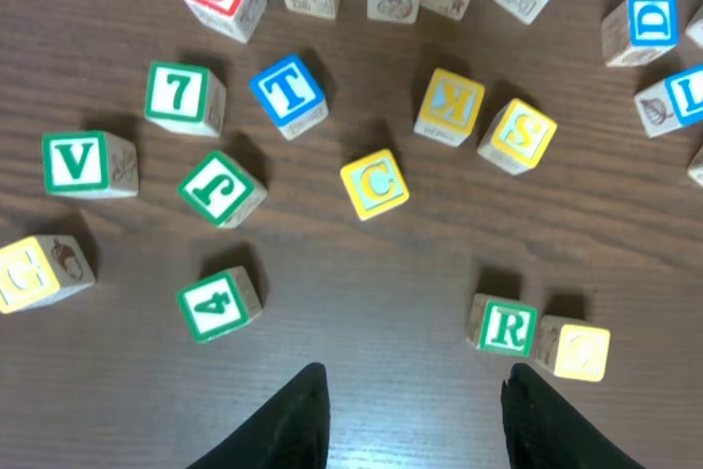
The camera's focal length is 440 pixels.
Q1. If you convert top-origin pixel y to y-up coordinates using y' = height - y, which has the smaller y', the yellow-faced cube near [375, 186] or the small wooden cube near [35, 272]?
(a) the small wooden cube (b) the yellow-faced cube
A1. (a)

Q2. Which way do you tap the small wooden cube near [35, 272], right or left in this view, to open the gap between it and the yellow-faced cube near [375, 186]?
(a) left (b) right
A2. (a)

Q3. If this image were rotated 180 degrees, which side of the small wooden cube near [35, 272] would the gripper be on, right or left?
(a) left (b) right
A3. (a)

